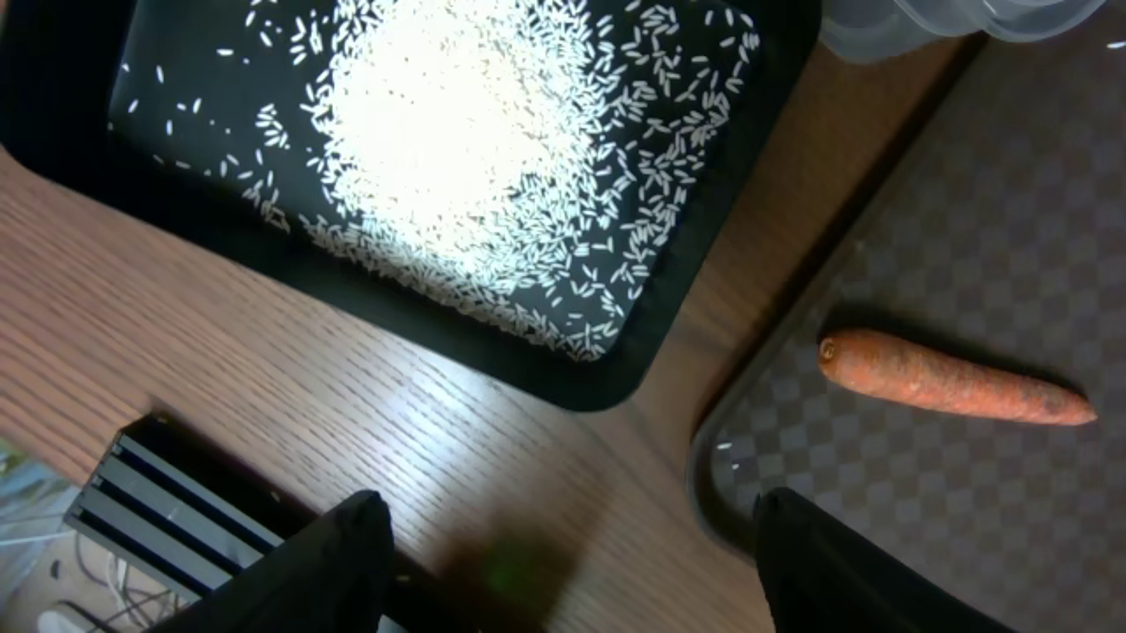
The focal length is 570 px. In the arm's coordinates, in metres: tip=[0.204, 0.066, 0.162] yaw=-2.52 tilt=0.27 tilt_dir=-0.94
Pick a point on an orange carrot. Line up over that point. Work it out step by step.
Orange carrot: at (885, 368)
Where the gripper would land: (567, 321)
Gap right in the image: about 0.133 m
Gap up in the image: about -0.013 m
Image right, in the arm's axes = (cos(yaw), sin(yaw)) = (cos(-2.52), sin(-2.52)) = (-0.813, -0.582)
Image up, in the arm's axes = (-sin(yaw), cos(yaw)) = (0.582, -0.813)
Move = gap right * image right + gap up * image up = 0.133 * (-0.813, -0.582) + (-0.013) * (0.582, -0.813) = (-0.116, -0.067) m
Goal = tip + move = (0.204, 0.066) + (-0.116, -0.067) = (0.088, -0.001) m
Distance to move = sqrt((-0.116)^2 + (-0.067)^2) = 0.134 m
Lined up before moving (within 0.02 m)? 0.134 >= 0.02, so no
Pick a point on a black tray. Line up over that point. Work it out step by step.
Black tray: at (64, 34)
Where the gripper would land: (567, 321)
Gap right in the image: about -0.199 m
Gap up in the image: about 0.118 m
Image right, in the arm's axes = (cos(yaw), sin(yaw)) = (cos(-2.52), sin(-2.52)) = (-0.813, -0.582)
Image up, in the arm's axes = (-sin(yaw), cos(yaw)) = (0.582, -0.813)
Move = gap right * image right + gap up * image up = -0.199 * (-0.813, -0.582) + 0.118 * (0.582, -0.813) = (0.230, 0.020) m
Goal = tip + move = (0.204, 0.066) + (0.230, 0.020) = (0.434, 0.086) m
Distance to move = sqrt(0.230^2 + 0.020^2) = 0.231 m
Lined up before moving (within 0.02 m)? 0.231 >= 0.02, so no
